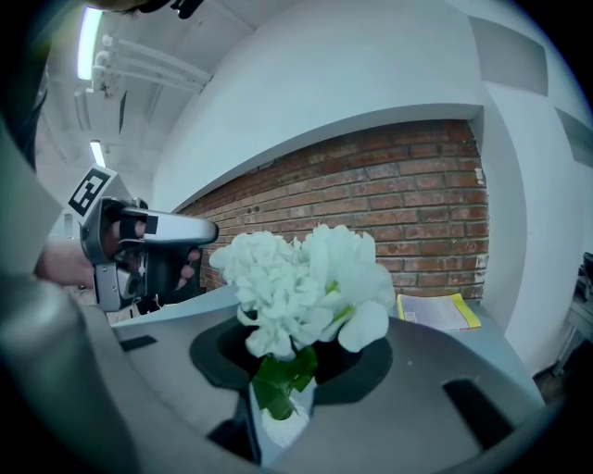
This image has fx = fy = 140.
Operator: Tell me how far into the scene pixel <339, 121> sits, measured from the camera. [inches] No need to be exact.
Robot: 15 in
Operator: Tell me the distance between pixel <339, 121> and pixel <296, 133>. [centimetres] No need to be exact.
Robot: 17 cm
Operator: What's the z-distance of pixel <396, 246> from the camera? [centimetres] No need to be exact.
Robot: 45 cm
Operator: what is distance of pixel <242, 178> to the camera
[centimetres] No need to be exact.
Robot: 85 cm
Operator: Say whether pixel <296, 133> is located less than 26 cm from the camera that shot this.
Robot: No
